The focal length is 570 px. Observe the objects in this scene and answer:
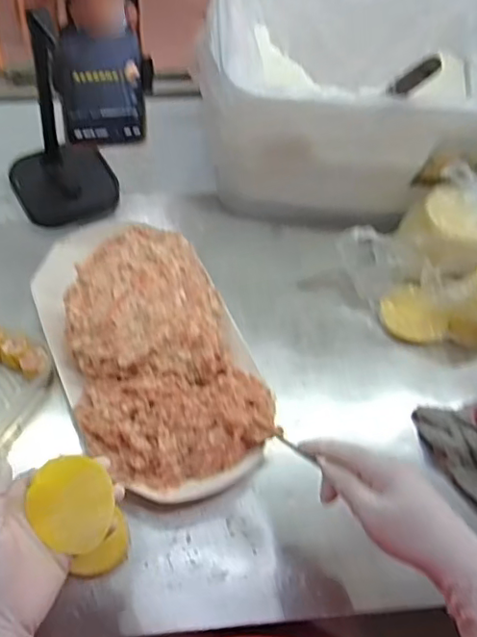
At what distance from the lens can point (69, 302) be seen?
572mm

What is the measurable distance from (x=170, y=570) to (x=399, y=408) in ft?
1.00

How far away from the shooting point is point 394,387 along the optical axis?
2.207 feet

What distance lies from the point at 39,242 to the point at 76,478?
13.87 inches

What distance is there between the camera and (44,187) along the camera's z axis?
70.7 centimetres

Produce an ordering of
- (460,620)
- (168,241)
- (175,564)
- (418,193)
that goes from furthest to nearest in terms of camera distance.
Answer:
(418,193) > (168,241) > (175,564) > (460,620)

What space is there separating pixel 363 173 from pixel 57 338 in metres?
0.40

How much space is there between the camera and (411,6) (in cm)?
78.2

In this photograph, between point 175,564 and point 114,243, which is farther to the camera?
point 114,243

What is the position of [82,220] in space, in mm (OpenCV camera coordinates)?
(-200, -123, 708)

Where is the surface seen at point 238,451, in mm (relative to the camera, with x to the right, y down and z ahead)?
(-3, 129, 553)

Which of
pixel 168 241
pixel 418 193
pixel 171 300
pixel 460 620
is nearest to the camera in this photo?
pixel 460 620

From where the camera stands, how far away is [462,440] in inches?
24.48

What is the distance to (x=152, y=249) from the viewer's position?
0.61 meters

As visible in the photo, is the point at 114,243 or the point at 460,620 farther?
the point at 114,243

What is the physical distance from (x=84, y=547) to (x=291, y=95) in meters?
0.47

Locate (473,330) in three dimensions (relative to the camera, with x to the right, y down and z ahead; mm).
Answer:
(259, 15, 698)

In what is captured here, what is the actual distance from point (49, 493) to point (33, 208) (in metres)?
0.41

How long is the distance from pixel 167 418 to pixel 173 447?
0.094 feet

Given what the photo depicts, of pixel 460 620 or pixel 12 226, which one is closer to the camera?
pixel 460 620

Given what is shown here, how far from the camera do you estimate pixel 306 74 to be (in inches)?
32.89

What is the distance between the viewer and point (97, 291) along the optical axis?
575mm

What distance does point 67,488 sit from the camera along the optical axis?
0.42m
